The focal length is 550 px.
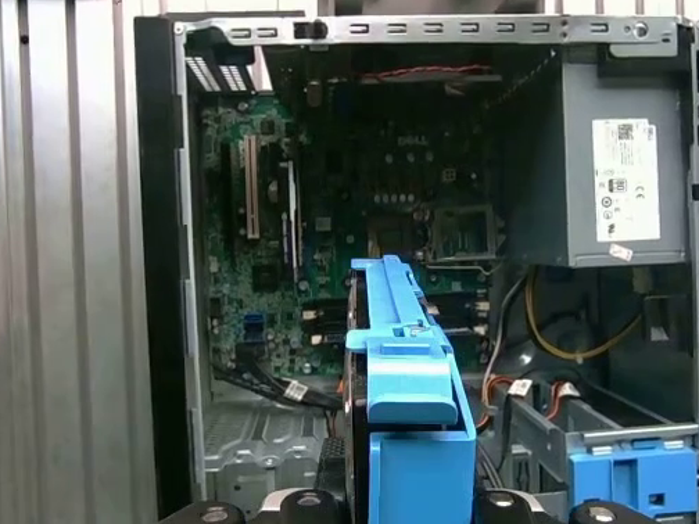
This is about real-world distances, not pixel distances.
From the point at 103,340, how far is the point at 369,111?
1.007 feet

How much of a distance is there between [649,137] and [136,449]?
477mm

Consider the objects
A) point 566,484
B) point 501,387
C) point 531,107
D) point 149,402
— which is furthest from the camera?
point 149,402

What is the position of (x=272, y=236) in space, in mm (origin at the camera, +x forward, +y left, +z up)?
(473, 66, 22)

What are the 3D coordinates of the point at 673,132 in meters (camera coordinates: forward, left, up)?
(0.347, -0.209, 0.084)

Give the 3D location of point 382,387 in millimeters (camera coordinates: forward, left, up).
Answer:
(107, -6, -24)

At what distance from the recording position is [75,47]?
0.48m

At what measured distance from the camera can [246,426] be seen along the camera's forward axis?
40.8cm

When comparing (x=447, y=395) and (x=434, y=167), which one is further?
(x=434, y=167)

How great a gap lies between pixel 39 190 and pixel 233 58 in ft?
0.82

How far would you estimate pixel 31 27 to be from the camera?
474 mm

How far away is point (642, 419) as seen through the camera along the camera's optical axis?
14.97 inches

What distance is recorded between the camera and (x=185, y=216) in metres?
0.32

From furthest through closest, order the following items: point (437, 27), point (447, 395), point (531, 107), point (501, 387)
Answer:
point (501, 387) → point (531, 107) → point (437, 27) → point (447, 395)

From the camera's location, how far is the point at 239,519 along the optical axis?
10.5cm

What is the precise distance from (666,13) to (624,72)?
0.24m

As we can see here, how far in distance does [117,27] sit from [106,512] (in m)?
0.43

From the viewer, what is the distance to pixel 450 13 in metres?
0.49

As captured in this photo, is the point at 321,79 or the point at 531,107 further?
the point at 321,79

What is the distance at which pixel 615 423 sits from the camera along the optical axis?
0.38 meters

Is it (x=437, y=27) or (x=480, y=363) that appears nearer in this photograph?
(x=437, y=27)

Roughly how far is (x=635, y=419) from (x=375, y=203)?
0.26 m

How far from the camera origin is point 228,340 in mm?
471
